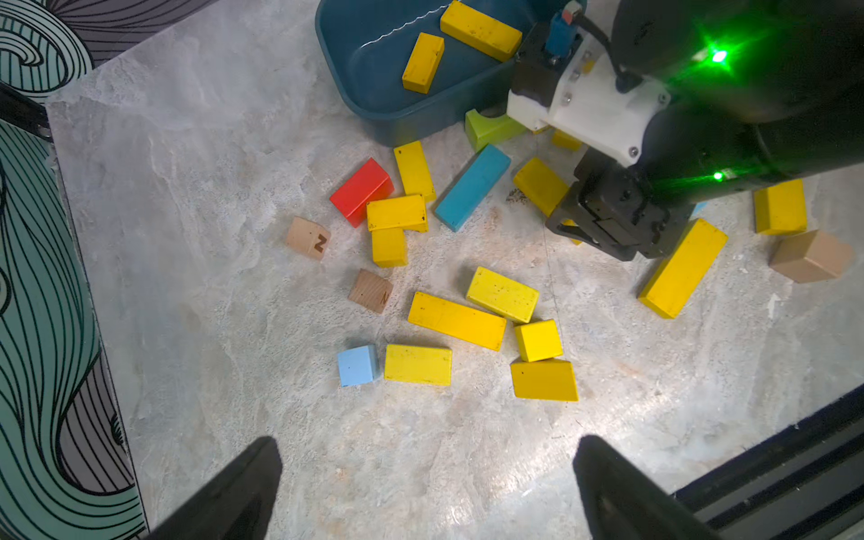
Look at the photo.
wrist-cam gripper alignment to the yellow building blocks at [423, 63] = Left 0 centimeters / up 13 centimeters.
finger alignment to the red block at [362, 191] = Left 6 centimeters / up 2 centimeters.
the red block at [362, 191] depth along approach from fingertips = 24 centimeters.
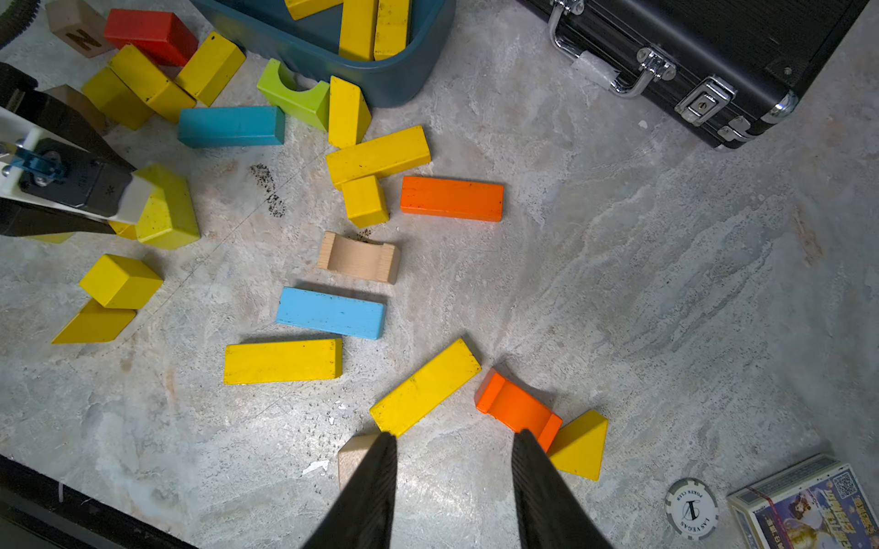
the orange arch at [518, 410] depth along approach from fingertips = 11 centimeters.
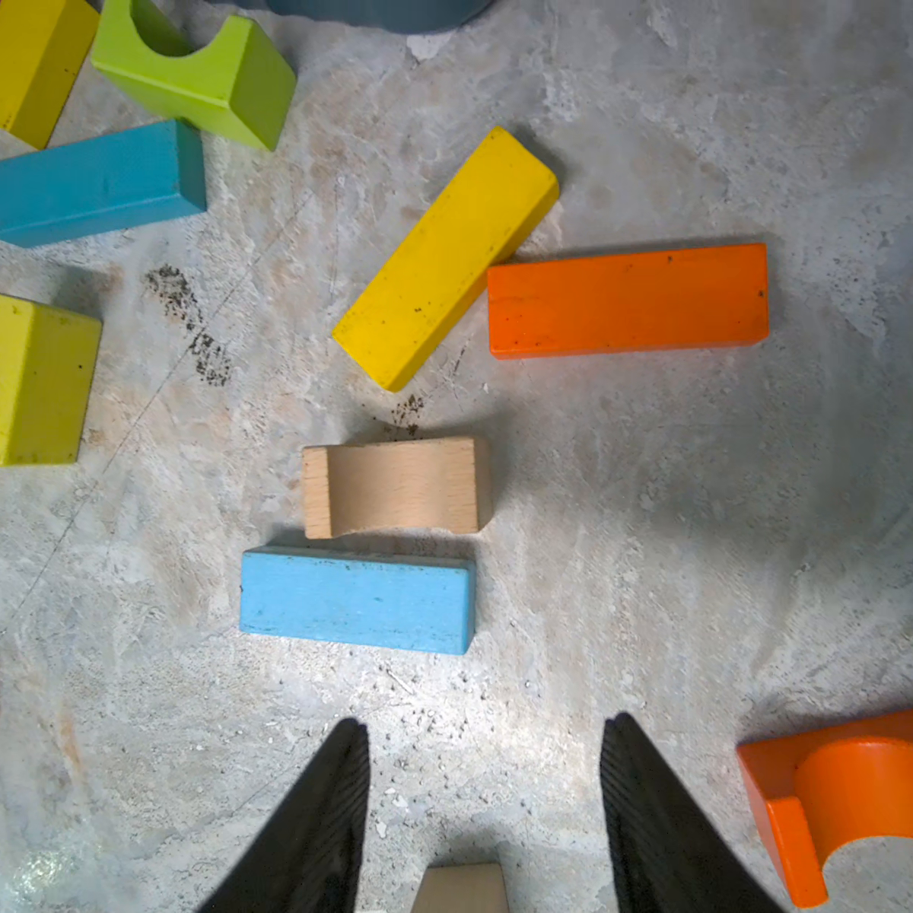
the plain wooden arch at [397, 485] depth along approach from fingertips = 10 centimeters.
